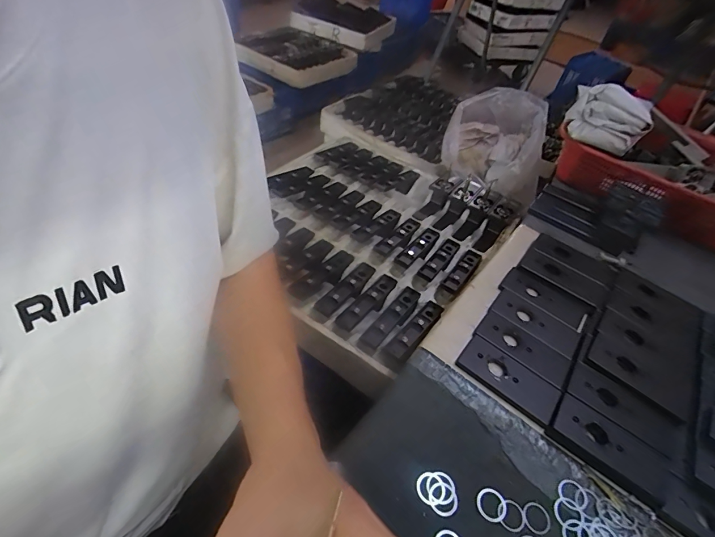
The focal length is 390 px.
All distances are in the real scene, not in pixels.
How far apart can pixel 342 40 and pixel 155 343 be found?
2571 millimetres

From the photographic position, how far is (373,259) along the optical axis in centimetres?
75.3

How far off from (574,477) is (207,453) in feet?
1.208

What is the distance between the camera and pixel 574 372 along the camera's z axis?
0.429 m

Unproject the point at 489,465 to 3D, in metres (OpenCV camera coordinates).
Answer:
(0.123, 0.183, 0.363)

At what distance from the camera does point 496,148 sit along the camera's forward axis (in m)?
1.155

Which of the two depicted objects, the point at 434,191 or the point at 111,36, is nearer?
the point at 111,36

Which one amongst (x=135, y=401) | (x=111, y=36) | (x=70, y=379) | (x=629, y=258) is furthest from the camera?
(x=629, y=258)

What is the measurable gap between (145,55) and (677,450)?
542 millimetres

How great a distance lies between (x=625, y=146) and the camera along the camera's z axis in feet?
2.036

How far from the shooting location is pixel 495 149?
115.2 cm

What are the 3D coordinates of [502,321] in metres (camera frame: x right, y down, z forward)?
(0.177, 0.064, 0.476)

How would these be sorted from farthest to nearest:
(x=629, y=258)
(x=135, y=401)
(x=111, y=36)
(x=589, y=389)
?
(x=629, y=258) → (x=589, y=389) → (x=135, y=401) → (x=111, y=36)

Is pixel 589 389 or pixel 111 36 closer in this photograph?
pixel 111 36

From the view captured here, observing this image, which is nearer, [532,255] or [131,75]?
[131,75]

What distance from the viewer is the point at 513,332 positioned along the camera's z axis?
0.466 meters

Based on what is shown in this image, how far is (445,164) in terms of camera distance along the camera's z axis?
1.201 m

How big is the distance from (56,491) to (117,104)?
253 millimetres

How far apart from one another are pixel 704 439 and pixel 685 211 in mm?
424

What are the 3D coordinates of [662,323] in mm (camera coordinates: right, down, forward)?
(382, 69, 488)

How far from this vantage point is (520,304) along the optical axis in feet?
1.636

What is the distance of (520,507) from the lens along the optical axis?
0.343m

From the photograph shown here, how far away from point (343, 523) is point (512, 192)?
3.571ft
